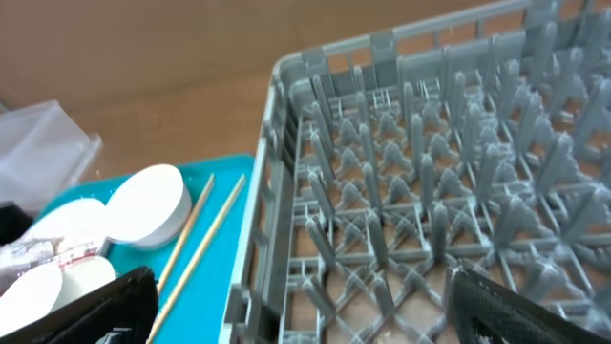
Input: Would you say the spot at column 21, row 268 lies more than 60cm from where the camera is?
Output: no
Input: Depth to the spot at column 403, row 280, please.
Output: 29.4cm
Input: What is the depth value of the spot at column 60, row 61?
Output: 69.6cm
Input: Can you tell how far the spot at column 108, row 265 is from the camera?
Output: 35.9cm
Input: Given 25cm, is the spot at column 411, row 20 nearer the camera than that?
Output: no
